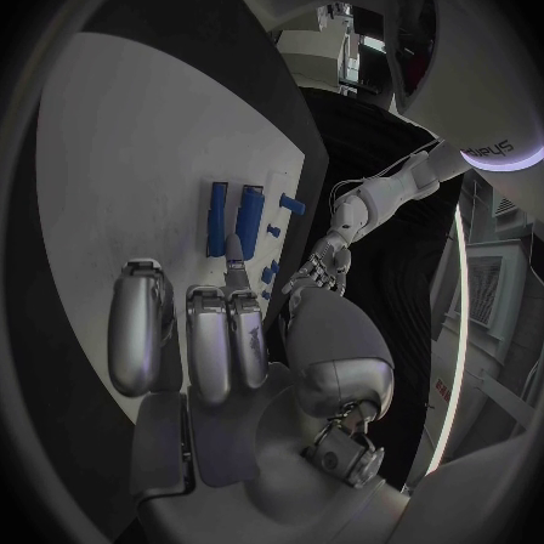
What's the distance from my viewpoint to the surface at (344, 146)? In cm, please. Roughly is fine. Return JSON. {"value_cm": 112}
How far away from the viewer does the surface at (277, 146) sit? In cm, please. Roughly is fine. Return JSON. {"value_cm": 21}
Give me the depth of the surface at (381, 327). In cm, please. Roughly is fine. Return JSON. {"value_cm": 87}
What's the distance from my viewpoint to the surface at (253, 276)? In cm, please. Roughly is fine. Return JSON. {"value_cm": 28}
